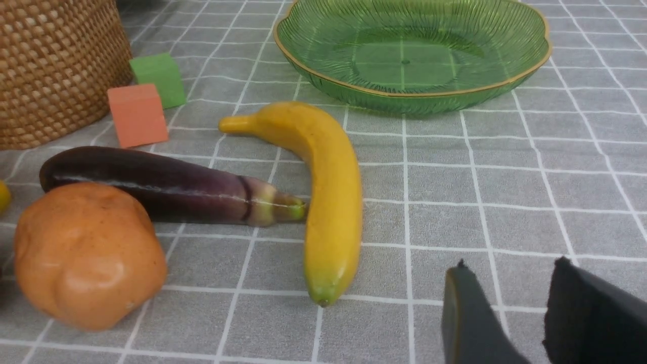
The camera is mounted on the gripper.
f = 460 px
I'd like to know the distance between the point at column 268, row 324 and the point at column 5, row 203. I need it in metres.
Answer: 0.203 m
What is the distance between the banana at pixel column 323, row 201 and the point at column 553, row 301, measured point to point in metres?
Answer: 0.163 m
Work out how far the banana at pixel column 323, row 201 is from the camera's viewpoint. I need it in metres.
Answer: 0.258 m
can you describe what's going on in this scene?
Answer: a gray surface with a white grid pattern has some produce on it, including a banana, an eggplant and a round orange item, plus a green block and a reddish one. a green dish sits at the back and part of a woven basket shows at the upper left. dark gripper fingers poke in at the bottom right.
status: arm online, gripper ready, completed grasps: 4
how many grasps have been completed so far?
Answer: 4 grasps
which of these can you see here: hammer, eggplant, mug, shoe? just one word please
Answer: eggplant
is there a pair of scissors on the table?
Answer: no, there aren't any scissors in view.
